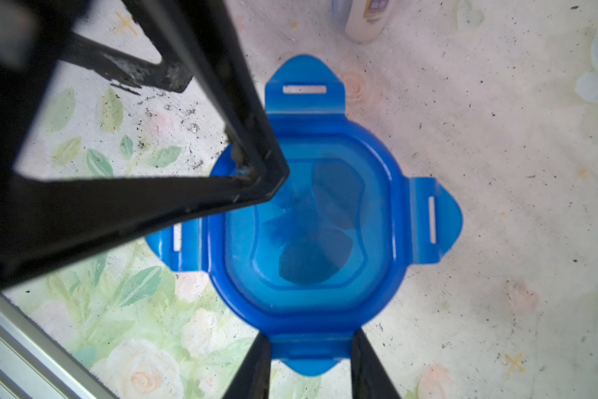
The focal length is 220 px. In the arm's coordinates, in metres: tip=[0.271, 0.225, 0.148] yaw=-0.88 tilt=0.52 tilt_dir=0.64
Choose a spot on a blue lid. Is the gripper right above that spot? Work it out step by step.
Blue lid: pixel (280, 275)
Going straight down, the gripper lands at: (310, 336)
Offset right in the picture ~ -0.012 m
Offset up in the picture ~ 0.026 m
Picture right, in the arm's axes = (cos(yaw), sin(yaw)) = (cos(-0.88), sin(-0.88)) = (0.637, -0.771)
Picture up, in the arm's axes = (-sin(yaw), cos(yaw)) = (0.771, 0.637)
Move = offset right * picture right + offset up * picture up = -0.012 * (0.637, -0.771) + 0.026 * (0.771, 0.637) = (0.012, 0.026) m
New position = tip + move = (0.271, 0.225) + (0.012, 0.026) = (0.283, 0.251) m
Distance to move = sqrt(0.012**2 + 0.026**2) = 0.029 m
Lined up (within 0.02 m)? 0.029 >= 0.02, so no
